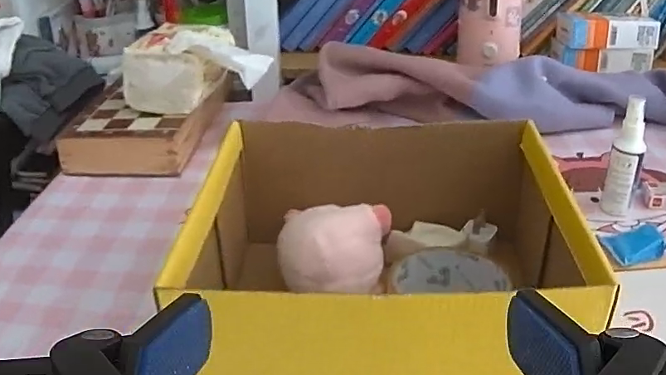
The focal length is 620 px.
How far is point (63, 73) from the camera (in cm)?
77.3
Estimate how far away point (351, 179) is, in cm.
49.9
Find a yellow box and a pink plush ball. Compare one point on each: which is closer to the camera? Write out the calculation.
Yellow box: at (297, 365), depth ≈ 31.3 cm
Pink plush ball: at (328, 249), depth ≈ 40.9 cm
Depths: 31.3 < 40.9
Closer: yellow box
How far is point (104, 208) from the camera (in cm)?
58.0
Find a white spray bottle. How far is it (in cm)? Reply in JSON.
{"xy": [629, 148], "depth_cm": 53.7}
